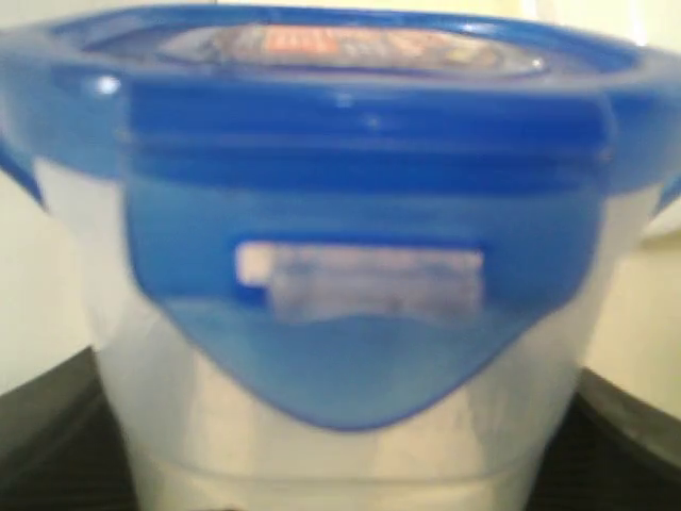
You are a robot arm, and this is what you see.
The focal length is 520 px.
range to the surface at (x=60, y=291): 16.6 inches
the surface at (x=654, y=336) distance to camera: 7.4 inches
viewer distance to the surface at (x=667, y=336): 7.3 inches
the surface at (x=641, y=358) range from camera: 7.4 inches
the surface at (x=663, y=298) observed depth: 7.4 inches
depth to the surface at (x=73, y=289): 16.9 inches
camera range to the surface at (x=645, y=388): 7.3 inches
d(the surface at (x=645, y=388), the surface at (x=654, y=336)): 0.7 inches
